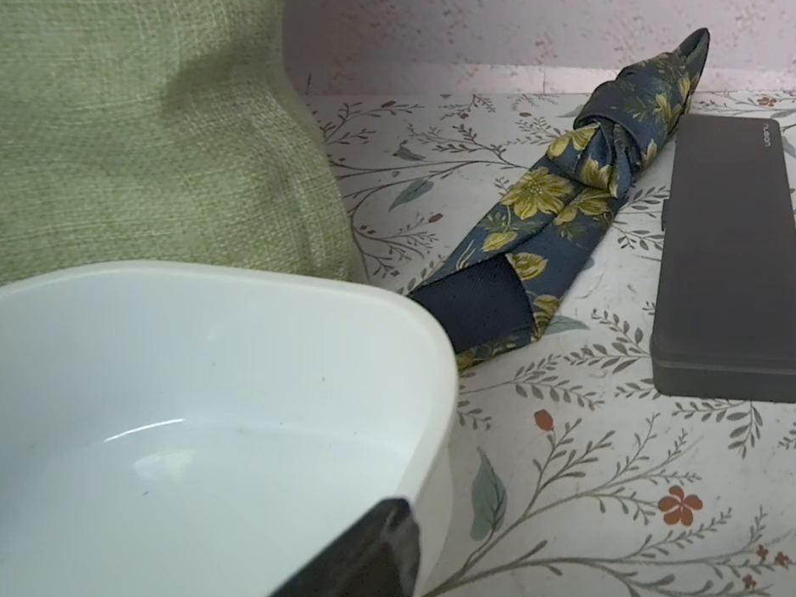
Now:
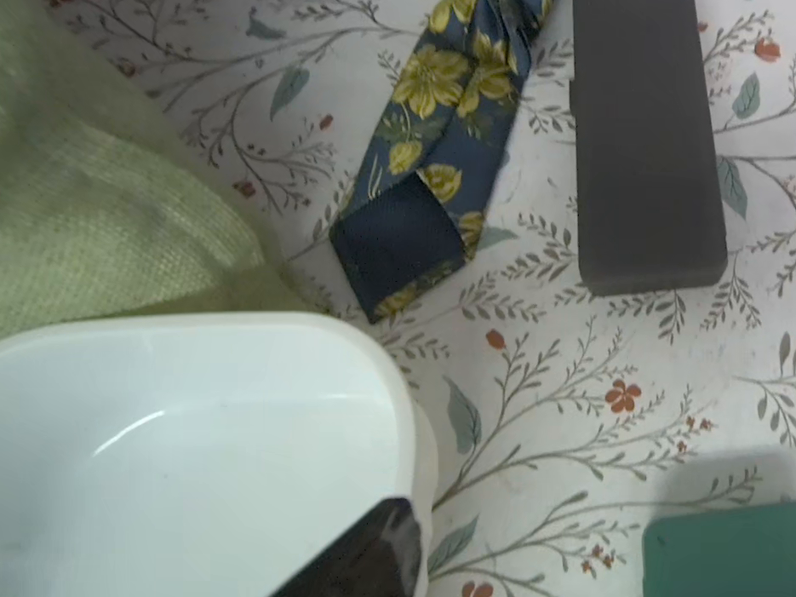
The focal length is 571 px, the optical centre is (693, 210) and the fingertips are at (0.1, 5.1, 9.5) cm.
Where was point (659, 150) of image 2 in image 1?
[748, 259]
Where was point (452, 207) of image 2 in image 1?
[531, 286]
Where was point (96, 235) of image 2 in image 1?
[234, 173]
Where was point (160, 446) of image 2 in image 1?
[155, 457]
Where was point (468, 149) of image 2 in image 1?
[558, 246]
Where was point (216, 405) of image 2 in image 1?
[236, 423]
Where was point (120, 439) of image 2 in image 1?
[124, 437]
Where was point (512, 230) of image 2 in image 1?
[584, 322]
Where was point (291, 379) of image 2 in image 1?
[331, 395]
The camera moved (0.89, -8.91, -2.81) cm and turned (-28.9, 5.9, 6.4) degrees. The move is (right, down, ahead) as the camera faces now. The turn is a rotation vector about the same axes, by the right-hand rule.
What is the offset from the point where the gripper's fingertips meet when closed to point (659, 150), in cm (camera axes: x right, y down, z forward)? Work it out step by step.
In image 1: (748, 259)
Lens distortion: small
Corrected for the turn = (748, 259) rotated by (28.9, -5.9, -6.4) degrees = (678, -47)
Disparity in y = -47 - 150 = -197 px
Pixels from centre = -47 - 210 = -257 px
Depth = (focal length * move down - pixels from centre * move ahead) / disparity = (571 * (-8.91) - (-257) * (-2.81)) / (-197) = (-5087.61 - 722.17) / (-197) = -5809.78 / (-197) = 29.5 cm
Right of the camera ~ -1.7 cm
Down from the camera ~ -2.9 cm
From the fingertips = (right, down, depth) - fingertips = (-1.7, -2.9, 29.5) - (0.1, 5.1, 9.5) = (-1.8, -8.0, 20.0) cm
Would the fingertips close on that exact spot? no
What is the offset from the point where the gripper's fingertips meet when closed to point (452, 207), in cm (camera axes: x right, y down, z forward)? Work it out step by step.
In image 1: (531, 286)
Lens distortion: small
Corrected for the turn = (531, 286) rotated by (28.9, -5.9, -6.4) degrees = (446, 9)
Disparity in y = 9 - 207 = -198 px
Pixels from centre = 9 - 210 = -201 px
Depth = (focal length * move down - pixels from centre * move ahead) / disparity = (571 * (-8.91) - (-201) * (-2.81)) / (-198) = (-5087.61 - 564.81) / (-198) = -5652.42 / (-198) = 28.5 cm
Right of the camera = (x - centre x) * depth / focal length = (452 - 693) * 28.5 / 571 = -12.0 cm
Down from the camera = (y - centre y) * depth / focal length = (207 - 210) * 28.5 / 571 = -0.1 cm
From the fingertips = (right, down, depth) - fingertips = (-12.0, -0.1, 28.5) - (0.1, 5.1, 9.5) = (-12.1, -5.2, 19.0) cm
Would the fingertips close on that exact spot? no
